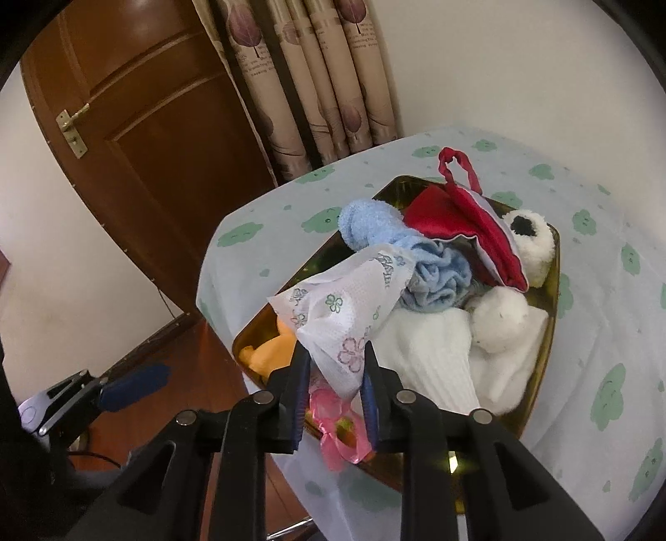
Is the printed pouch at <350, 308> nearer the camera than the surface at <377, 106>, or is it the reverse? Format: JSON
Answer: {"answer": "printed pouch at <350, 308>"}
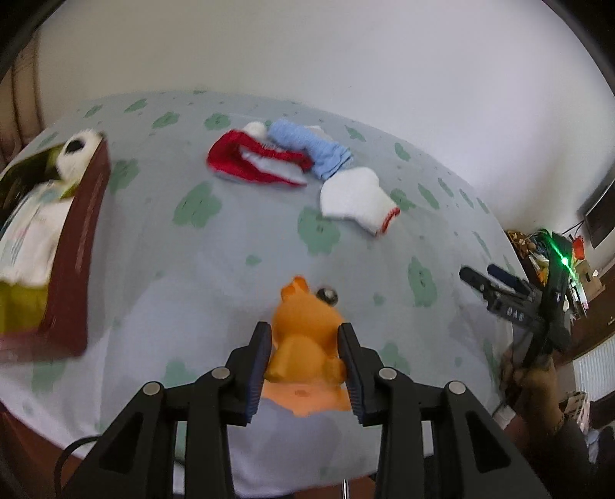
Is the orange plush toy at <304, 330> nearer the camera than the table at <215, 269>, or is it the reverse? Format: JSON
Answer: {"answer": "orange plush toy"}
